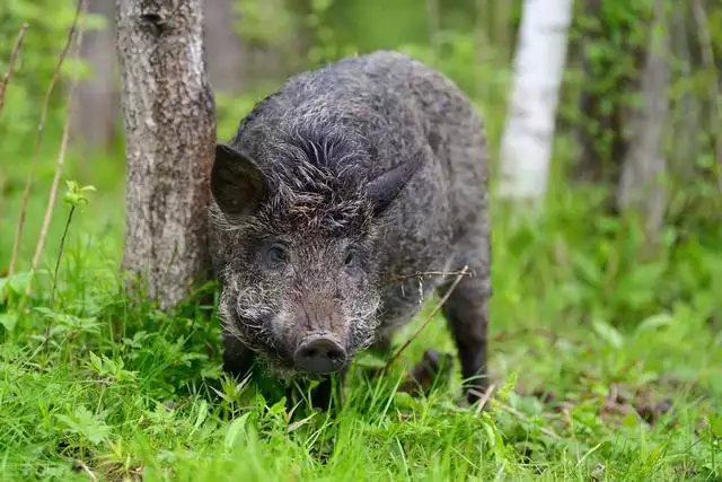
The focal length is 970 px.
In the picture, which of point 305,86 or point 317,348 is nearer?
point 317,348

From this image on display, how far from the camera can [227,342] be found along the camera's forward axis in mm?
4109

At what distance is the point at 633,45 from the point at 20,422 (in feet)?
18.3

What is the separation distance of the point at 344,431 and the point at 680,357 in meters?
3.21

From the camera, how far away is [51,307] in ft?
13.6

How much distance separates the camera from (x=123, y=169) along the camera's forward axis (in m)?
10.8

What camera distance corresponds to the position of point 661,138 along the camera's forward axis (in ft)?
25.0

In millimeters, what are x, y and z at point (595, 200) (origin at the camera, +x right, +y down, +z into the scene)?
(1797, -312, 7465)

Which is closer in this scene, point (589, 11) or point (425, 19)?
point (589, 11)

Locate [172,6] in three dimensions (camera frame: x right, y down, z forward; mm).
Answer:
(-821, -1020, 4227)

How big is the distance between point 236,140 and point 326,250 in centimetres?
83

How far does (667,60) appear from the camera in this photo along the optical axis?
7277mm

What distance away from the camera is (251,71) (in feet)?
43.5

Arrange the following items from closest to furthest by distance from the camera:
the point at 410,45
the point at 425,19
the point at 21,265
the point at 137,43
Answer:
the point at 137,43 → the point at 21,265 → the point at 410,45 → the point at 425,19

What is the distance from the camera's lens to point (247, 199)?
13.0ft

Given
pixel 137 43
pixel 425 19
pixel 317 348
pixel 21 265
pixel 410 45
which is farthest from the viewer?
pixel 425 19

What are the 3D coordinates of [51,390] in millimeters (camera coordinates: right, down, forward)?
(-1129, 543, 3547)

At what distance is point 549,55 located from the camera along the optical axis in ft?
32.1

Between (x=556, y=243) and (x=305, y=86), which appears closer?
(x=305, y=86)

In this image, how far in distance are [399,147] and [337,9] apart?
13.6 m

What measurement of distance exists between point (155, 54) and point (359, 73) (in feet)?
3.50

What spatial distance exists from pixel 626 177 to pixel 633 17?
4.36 ft

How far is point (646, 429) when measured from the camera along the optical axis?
4617 millimetres
